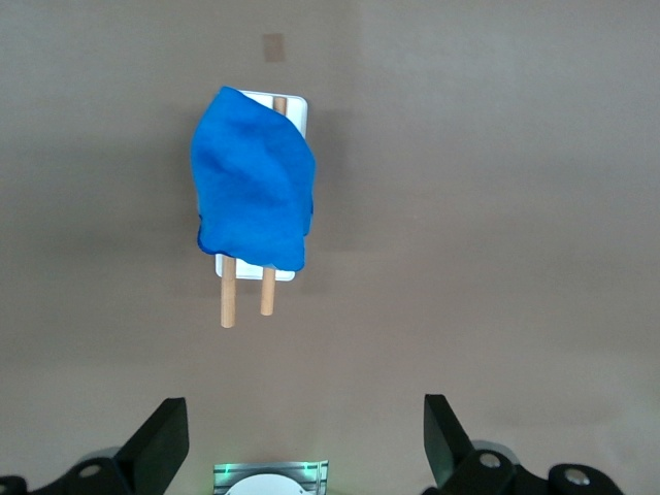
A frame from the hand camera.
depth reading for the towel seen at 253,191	0.361 metres
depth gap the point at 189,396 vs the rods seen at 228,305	0.194 metres
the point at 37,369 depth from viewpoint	0.570 metres
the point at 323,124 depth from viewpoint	0.492 metres
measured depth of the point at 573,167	0.548 metres
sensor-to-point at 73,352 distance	0.567 metres
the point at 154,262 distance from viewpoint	0.532 metres
